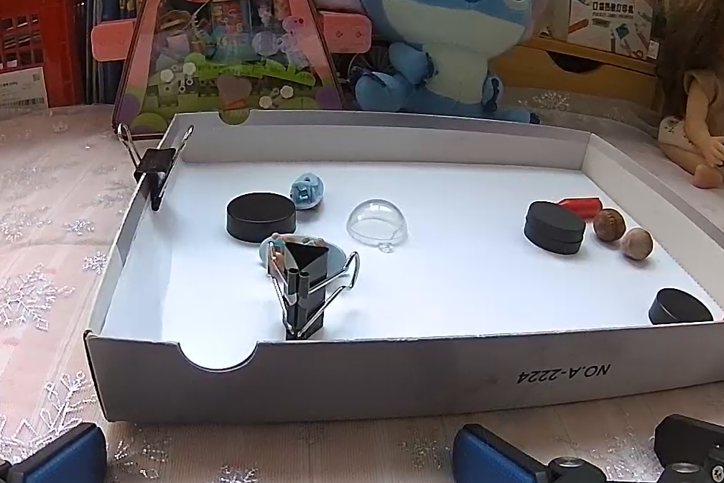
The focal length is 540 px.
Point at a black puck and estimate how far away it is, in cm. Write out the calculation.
Location: (256, 217)
Endpoints: (226, 218), (295, 218)
Size in pixels = 295 - 226 = 69 px
Physical size ≈ 3.2 cm
Distance = focal length * physical size / size in pixels = 540 * 3.2 / 69 = 25.0 cm
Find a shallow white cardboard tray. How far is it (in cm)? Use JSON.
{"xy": [472, 269], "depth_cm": 23.8}
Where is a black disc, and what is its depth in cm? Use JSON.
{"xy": [671, 305], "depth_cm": 20.1}
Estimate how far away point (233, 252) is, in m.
0.242
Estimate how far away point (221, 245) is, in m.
0.247
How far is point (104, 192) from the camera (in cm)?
29.8
